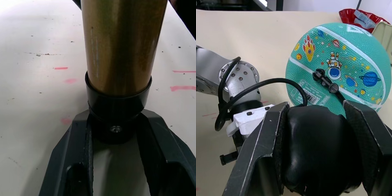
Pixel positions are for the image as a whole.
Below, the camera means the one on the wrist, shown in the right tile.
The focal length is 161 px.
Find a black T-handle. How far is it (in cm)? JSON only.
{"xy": [317, 151], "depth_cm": 6.9}
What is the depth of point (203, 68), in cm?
21.9
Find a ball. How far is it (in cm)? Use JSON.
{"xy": [341, 60], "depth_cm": 21.8}
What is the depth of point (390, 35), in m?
0.445
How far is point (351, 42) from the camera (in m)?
0.209
